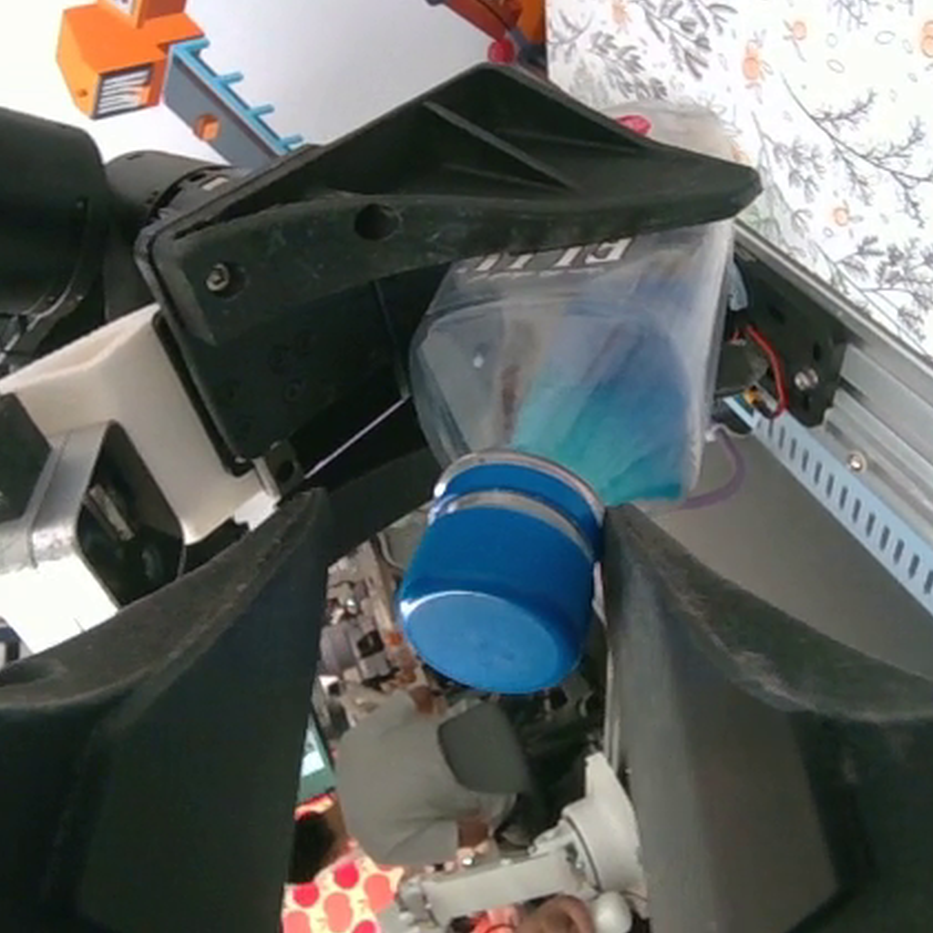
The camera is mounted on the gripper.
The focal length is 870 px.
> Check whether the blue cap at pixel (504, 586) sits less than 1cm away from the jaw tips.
No.
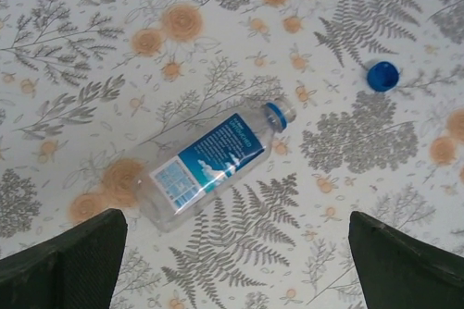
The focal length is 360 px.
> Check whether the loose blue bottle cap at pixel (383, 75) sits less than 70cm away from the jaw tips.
Yes.
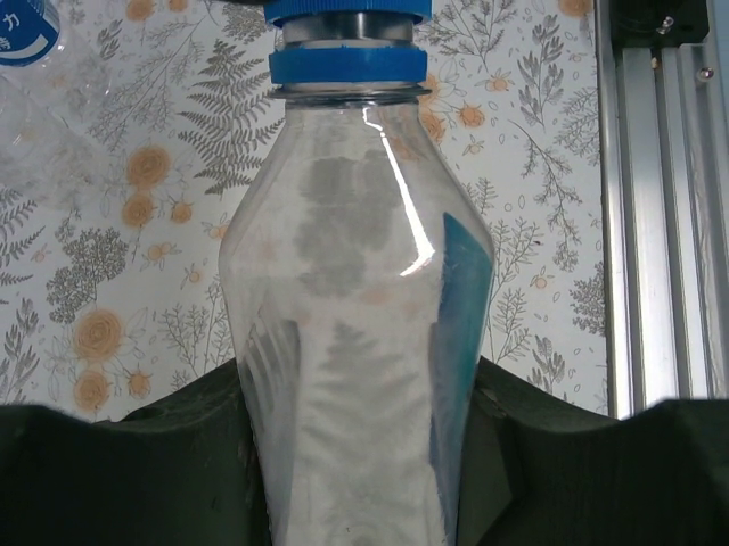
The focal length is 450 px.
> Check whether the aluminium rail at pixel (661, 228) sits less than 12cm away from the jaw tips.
No.
